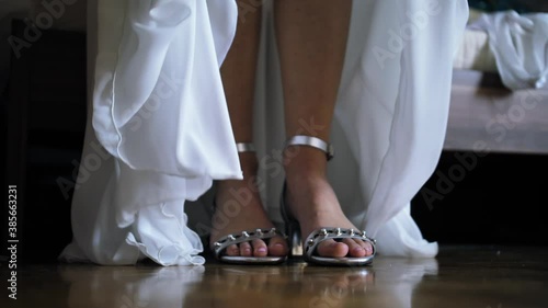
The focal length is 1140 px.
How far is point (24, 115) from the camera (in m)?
1.719
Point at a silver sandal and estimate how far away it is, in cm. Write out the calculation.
Pixel: (321, 231)
Endpoints: (294, 136), (333, 264)
Size in the image = √((333 - 294)² + (264 - 136)²) = 134 px
True size ≈ 18.9 cm
Distance from the camera = focal length × true size / size in the image = 1140 × 18.9 / 134 = 160.8 cm
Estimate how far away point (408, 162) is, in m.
1.670
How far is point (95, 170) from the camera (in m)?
1.610
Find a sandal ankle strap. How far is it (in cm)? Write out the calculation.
Pixel: (311, 144)
Endpoints: (287, 139), (333, 150)
Size in the image = √((333 - 287)² + (150 - 139)²) = 47 px
True size ≈ 7.0 cm
Distance from the camera = focal length × true size / size in the image = 1140 × 7.0 / 47 = 169.8 cm
